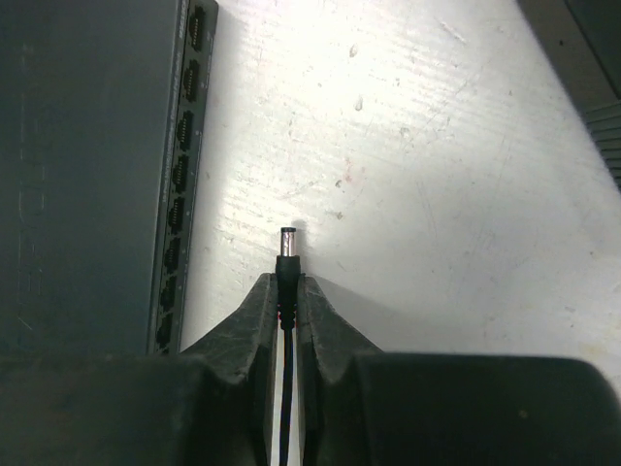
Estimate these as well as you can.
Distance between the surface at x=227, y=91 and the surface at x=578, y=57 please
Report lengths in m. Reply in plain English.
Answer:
A straight line from the surface at x=227, y=91 to the surface at x=578, y=57 would be 0.105 m long.
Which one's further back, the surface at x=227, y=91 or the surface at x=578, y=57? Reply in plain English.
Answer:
Of the pair the surface at x=227, y=91 and the surface at x=578, y=57, the one farther out is the surface at x=227, y=91.
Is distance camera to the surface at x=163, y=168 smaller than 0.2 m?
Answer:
yes
